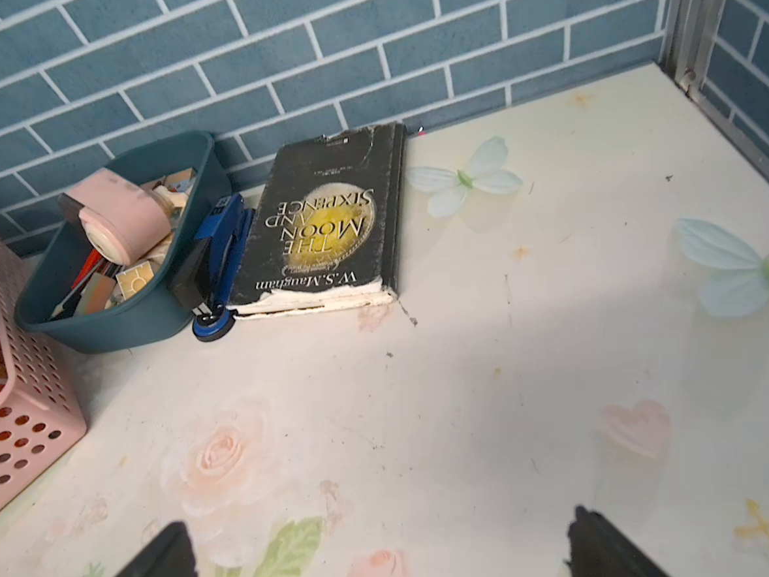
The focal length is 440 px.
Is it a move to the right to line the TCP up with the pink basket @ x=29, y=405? No
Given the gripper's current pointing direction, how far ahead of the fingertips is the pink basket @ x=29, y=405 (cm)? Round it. Looks like 19 cm.
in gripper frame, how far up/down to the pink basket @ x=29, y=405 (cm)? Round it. Move 13 cm down.
